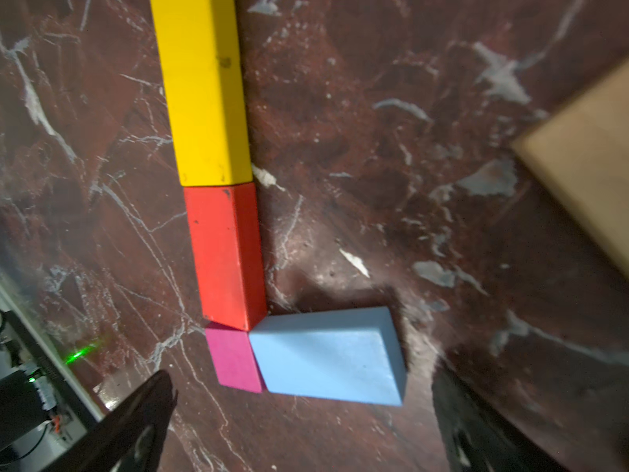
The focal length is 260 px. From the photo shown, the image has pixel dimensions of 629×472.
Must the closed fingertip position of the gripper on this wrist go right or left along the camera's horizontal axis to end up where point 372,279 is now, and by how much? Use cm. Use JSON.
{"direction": "right", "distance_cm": 2.7}

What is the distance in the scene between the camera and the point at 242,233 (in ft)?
0.357

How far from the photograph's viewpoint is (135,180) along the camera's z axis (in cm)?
14.9

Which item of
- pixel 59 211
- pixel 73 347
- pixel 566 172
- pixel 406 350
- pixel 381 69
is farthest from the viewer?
pixel 73 347

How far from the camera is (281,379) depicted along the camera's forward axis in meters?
0.117

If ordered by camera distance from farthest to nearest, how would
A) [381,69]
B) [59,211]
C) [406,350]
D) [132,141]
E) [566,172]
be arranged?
[59,211] > [132,141] > [406,350] > [381,69] > [566,172]

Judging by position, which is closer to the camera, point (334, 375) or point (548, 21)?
point (548, 21)

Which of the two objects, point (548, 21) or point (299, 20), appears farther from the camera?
point (299, 20)

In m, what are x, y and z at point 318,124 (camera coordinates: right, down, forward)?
(0.001, -0.038, 0.096)

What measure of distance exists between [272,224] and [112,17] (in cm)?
12.8

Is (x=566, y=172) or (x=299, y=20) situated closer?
(x=566, y=172)

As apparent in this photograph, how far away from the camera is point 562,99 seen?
0.069 metres

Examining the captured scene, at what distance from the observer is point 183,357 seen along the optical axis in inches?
6.82

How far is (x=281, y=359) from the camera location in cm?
11.3

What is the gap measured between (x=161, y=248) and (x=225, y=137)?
92 millimetres

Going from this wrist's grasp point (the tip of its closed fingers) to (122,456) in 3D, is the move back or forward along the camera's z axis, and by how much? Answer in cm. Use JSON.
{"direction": "back", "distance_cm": 2.7}

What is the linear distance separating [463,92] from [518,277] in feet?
0.176

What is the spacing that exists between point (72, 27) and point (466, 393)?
0.245m

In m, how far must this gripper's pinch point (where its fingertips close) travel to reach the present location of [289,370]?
0.019

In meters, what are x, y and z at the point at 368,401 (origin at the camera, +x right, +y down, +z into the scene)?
(0.020, 0.057, 0.100)

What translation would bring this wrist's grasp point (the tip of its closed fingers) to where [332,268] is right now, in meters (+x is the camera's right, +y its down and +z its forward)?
(0.012, -0.037, 0.013)

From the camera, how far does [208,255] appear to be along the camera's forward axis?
0.381ft

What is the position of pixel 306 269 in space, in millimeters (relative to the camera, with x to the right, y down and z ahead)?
(-4, 13, 114)

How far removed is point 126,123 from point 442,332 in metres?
0.180

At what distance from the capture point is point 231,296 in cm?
11.7

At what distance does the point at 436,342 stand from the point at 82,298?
274 millimetres

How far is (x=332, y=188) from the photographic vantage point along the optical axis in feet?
0.329
